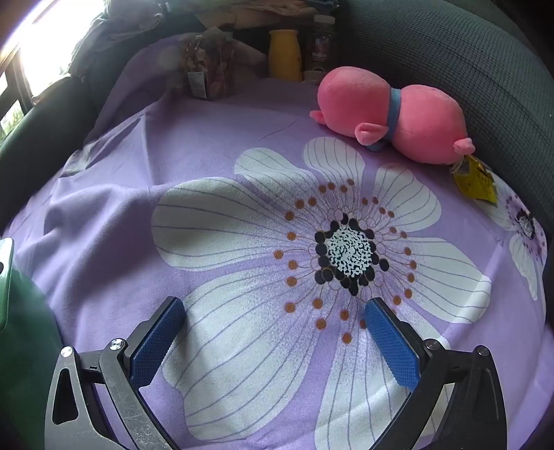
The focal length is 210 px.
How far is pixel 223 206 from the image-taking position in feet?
0.464

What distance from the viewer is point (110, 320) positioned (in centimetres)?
10.2

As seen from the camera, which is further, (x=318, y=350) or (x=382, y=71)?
(x=382, y=71)

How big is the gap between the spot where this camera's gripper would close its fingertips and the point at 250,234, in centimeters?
4.4

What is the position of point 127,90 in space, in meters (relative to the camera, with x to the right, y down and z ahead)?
(-0.281, -0.279, 0.257)

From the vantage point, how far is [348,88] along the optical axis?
6.36 inches

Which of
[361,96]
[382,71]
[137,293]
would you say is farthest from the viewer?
[382,71]

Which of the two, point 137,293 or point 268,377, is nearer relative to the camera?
point 268,377

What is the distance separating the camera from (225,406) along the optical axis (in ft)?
0.274

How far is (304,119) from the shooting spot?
0.240 meters

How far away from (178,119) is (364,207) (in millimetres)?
261

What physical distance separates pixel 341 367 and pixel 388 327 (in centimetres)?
3.5

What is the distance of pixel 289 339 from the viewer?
106 mm

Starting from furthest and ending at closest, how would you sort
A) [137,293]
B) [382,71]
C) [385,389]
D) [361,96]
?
[382,71], [361,96], [137,293], [385,389]

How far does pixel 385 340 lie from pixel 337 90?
8.32 inches

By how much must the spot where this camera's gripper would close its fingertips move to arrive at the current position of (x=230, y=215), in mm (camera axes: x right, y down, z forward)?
(-32, -51, 13)

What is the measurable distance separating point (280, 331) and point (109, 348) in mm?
87

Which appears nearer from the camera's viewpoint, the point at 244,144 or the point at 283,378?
the point at 283,378

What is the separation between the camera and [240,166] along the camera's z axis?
18.8 centimetres

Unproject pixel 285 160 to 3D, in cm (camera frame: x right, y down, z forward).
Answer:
(0.9, -7.2, 19.2)

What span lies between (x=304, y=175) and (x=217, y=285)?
4.16 inches

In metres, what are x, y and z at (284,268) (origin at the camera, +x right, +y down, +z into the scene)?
(0.005, 0.019, 0.130)

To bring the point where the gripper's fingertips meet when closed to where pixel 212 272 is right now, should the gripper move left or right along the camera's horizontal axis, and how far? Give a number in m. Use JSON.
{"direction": "left", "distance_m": 0.040}

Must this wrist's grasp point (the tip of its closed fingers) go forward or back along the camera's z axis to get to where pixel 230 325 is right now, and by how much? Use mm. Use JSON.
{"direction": "back", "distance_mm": 20}

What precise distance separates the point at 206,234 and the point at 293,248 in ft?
0.189

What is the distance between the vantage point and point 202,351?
0.101 metres

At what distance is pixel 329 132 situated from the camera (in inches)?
8.60
